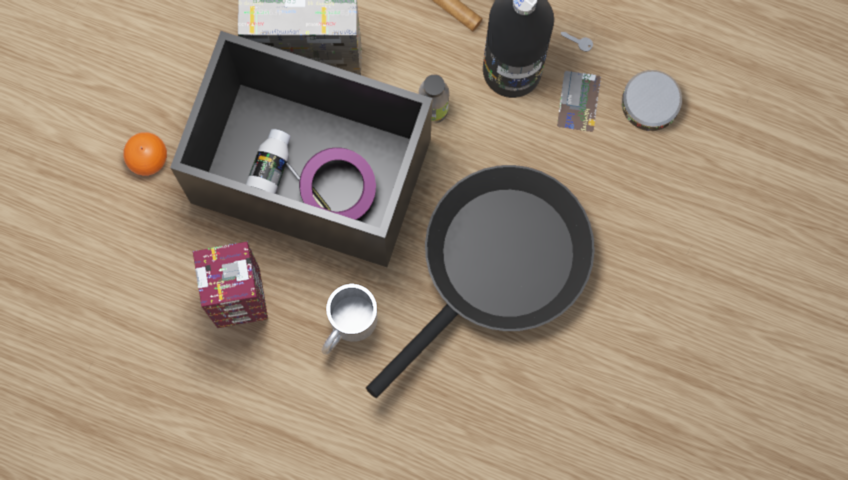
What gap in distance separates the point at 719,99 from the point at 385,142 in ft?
1.619

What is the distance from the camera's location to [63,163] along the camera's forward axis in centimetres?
258.8

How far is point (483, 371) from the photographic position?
2.532 m

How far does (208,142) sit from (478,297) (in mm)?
442

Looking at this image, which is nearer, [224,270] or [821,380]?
[224,270]

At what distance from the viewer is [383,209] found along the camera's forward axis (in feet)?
8.446

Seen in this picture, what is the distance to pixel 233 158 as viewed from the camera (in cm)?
258.8

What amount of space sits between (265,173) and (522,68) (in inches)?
15.48

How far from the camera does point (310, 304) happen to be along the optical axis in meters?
2.550

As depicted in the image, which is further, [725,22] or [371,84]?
[725,22]

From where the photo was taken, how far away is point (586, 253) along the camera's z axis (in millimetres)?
2533

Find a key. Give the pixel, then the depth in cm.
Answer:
[581, 43], 262.4 cm

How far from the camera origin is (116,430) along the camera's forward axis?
2.514 m

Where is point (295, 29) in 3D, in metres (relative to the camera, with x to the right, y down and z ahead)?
(-0.173, -0.283, 2.401)

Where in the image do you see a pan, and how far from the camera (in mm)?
[502,256], 2561 mm

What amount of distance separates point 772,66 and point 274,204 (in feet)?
2.566

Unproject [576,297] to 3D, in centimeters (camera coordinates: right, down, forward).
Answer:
(21.5, 8.1, 250.8)

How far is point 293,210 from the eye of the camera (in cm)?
237.0
